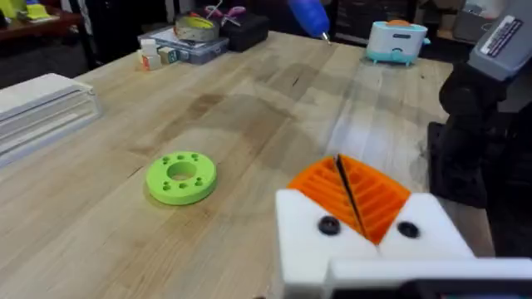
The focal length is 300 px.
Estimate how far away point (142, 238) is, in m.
0.330
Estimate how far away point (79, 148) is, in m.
0.449
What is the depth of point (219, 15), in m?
0.841
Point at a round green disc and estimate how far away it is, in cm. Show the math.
Position in the image: (181, 174)
Edges: (146, 178), (215, 178)
Size in pixels = 215 - 146 = 69 px
Real size ~ 8.5 cm
Distance from the camera = focal length * real size / size in pixels = 300 * 8.5 / 69 = 37.0 cm
